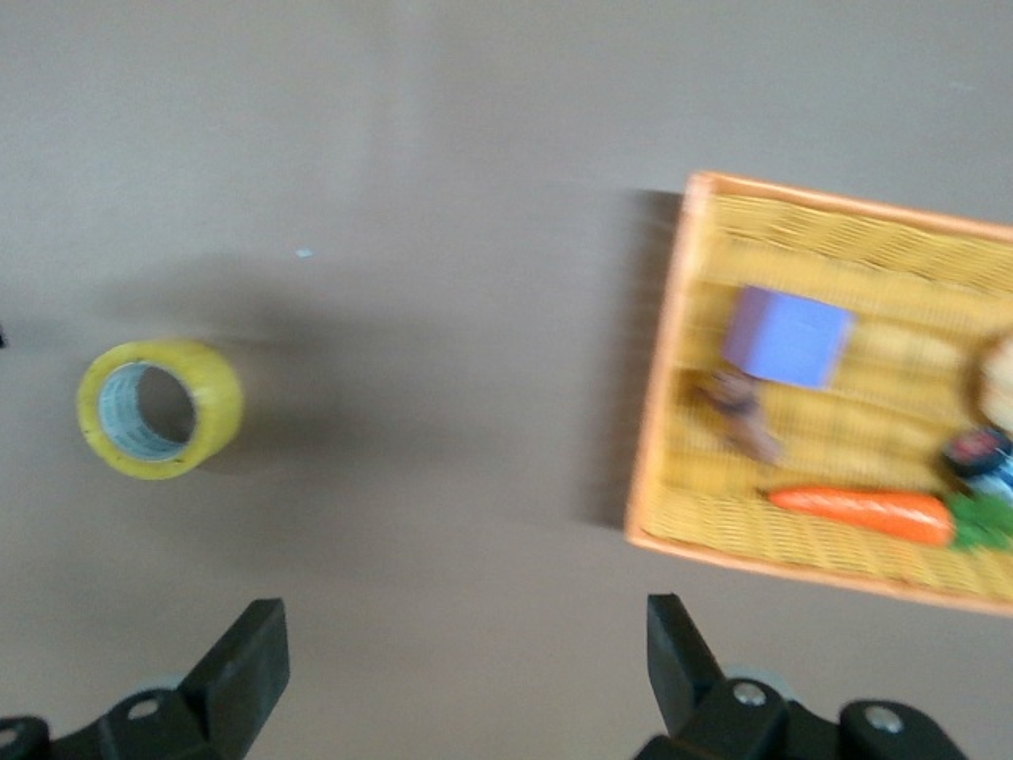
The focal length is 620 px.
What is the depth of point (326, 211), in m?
0.50
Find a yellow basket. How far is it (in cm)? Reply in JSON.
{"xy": [923, 277], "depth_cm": 49.6}
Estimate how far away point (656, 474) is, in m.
0.49
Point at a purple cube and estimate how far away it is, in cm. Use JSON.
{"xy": [785, 339], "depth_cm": 44.6}
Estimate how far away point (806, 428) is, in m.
0.52
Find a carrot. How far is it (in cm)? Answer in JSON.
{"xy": [909, 515], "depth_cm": 50.2}
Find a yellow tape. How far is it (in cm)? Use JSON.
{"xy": [117, 431], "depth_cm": 49.2}
